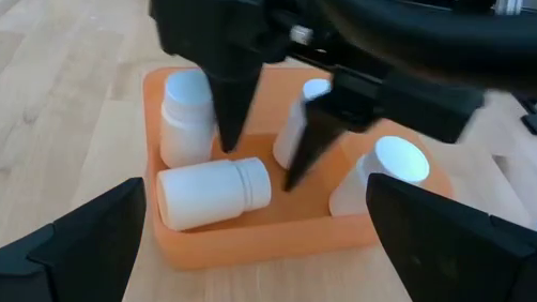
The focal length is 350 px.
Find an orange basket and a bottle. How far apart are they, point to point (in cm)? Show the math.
Orange basket: at (289, 229), depth ≈ 20.8 cm
Bottle: at (211, 191), depth ≈ 21.7 cm
Offset in the image plane ≈ 5.2 cm
Depth offset = 21.7 - 20.8 = 0.9 cm
Total distance = sqrt(offset in the image plane^2 + depth offset^2) = sqrt(5.2^2 + 0.9^2) = 5.3 cm
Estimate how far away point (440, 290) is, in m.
0.076
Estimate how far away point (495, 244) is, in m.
0.062
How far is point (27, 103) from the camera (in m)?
0.287
